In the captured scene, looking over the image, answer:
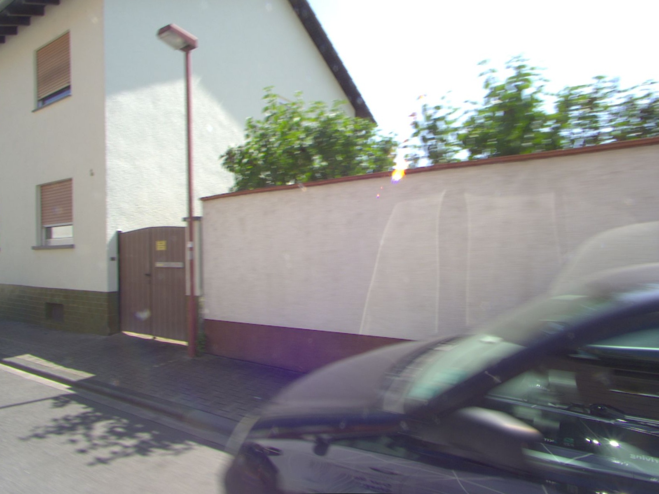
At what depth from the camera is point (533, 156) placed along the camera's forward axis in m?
3.52

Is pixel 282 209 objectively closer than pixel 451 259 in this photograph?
No

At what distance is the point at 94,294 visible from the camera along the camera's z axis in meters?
7.60

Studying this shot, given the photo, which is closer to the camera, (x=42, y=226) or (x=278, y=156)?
(x=278, y=156)

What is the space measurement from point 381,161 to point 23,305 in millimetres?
8815

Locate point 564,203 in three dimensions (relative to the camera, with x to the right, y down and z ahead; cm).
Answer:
(205, -36, 345)

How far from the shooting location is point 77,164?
26.3 feet

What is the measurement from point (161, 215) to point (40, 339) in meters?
2.94

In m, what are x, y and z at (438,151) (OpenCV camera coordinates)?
(1.27, -1.07, 4.70)

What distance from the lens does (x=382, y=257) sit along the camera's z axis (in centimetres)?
440

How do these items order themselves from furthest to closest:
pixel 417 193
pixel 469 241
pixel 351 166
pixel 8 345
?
pixel 8 345
pixel 351 166
pixel 417 193
pixel 469 241

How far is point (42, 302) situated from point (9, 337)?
1.11m

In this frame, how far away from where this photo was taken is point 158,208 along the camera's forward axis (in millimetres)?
8174

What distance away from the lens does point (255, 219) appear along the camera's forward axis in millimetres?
5408

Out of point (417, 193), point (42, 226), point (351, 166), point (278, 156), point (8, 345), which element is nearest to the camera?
point (417, 193)

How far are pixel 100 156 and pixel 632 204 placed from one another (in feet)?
26.2

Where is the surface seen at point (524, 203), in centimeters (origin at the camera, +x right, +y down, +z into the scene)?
(178, -39, 363)

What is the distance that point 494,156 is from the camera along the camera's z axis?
14.4 ft

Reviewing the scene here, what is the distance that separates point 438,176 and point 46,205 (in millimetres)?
8589

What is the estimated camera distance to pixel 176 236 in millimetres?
6535

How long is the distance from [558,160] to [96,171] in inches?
295

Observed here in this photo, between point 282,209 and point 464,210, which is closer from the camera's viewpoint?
point 464,210

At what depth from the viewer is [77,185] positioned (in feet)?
26.2
